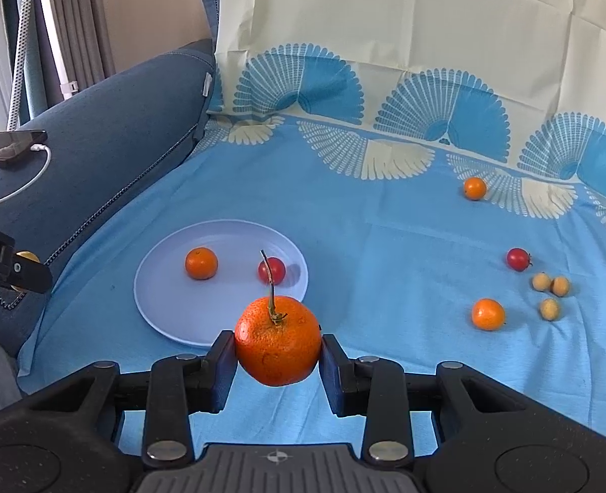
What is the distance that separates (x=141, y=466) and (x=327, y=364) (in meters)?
0.067

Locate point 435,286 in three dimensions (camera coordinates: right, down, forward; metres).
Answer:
(0.161, 0.048, 0.437)

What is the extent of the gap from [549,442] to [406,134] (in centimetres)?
70.4

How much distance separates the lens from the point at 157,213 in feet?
1.742

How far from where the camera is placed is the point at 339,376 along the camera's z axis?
97 mm

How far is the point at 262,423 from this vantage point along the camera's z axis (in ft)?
1.009

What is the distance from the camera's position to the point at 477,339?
1.235 ft

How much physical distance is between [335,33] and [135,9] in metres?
0.653

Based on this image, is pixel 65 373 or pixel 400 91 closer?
pixel 65 373

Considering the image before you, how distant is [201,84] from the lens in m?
0.688

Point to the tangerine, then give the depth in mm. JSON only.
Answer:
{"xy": [278, 344], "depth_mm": 118}

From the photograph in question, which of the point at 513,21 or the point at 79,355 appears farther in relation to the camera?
the point at 513,21

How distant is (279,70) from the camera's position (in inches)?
26.51

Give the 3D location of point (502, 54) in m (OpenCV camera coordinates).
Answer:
(0.378, -0.358, 0.566)

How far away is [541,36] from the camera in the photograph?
522mm

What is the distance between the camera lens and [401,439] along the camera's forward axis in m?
0.061

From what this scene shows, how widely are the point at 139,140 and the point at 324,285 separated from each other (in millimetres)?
368

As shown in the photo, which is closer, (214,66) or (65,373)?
(65,373)
